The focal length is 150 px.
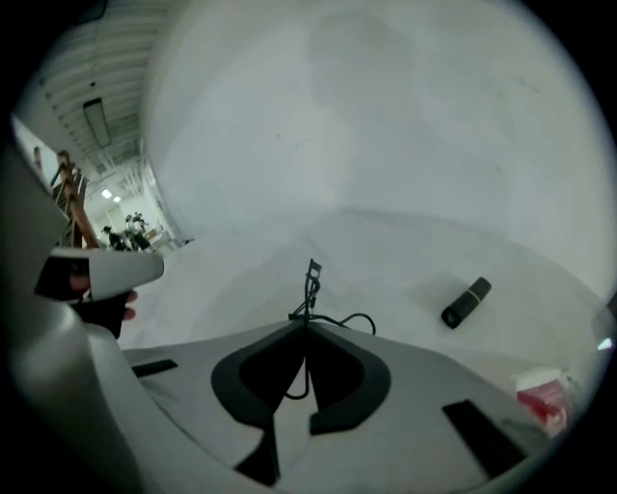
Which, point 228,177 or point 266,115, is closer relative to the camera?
point 266,115

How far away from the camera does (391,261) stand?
7.24 inches

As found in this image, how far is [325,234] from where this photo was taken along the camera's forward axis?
273mm

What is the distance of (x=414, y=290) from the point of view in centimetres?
14.1

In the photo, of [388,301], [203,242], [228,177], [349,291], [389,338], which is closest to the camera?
[389,338]

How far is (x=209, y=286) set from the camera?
0.695 ft

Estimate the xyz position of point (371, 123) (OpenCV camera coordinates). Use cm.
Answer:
(12.5, -24.1, 22.2)

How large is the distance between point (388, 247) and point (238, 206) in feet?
1.886

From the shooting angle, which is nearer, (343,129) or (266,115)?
(343,129)

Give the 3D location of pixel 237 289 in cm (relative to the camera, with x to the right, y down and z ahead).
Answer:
(-10.3, 6.4, 19.6)

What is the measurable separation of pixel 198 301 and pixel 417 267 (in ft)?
1.055

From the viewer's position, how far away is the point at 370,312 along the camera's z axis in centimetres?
13.5

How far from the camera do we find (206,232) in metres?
0.911

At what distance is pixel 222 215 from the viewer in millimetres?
678

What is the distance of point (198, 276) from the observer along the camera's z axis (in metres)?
0.237

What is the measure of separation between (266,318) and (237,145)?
20.80 inches

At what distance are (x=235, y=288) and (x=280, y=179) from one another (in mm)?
327
